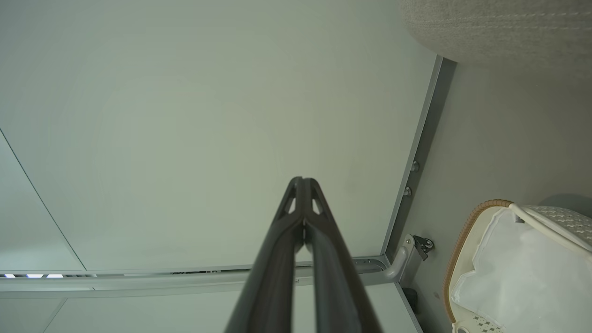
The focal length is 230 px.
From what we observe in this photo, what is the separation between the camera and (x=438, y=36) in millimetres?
250

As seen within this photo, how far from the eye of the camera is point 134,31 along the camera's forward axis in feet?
1.65

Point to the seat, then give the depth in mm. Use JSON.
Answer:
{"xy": [502, 25], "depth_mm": 160}

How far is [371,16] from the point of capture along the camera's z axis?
518 millimetres

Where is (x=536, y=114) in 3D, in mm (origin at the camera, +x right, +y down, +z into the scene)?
(452, -99, 408)

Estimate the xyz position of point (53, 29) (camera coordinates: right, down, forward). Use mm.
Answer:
(-552, -312, 483)

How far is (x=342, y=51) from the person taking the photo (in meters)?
0.55

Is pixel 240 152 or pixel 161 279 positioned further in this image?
pixel 161 279

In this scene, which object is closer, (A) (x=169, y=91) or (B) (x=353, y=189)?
(A) (x=169, y=91)

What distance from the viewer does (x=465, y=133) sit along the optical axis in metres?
0.58

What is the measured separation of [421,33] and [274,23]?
353 millimetres

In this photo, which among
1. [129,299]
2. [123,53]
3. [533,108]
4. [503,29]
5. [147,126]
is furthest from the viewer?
[129,299]

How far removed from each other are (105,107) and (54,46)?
0.17m

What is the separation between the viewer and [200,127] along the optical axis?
0.62 metres

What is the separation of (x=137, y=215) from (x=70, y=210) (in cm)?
21.5

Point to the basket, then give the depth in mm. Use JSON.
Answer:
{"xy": [465, 231], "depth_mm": 413}

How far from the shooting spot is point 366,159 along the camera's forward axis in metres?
0.71

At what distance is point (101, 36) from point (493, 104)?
90.5 cm

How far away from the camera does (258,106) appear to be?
0.61 meters
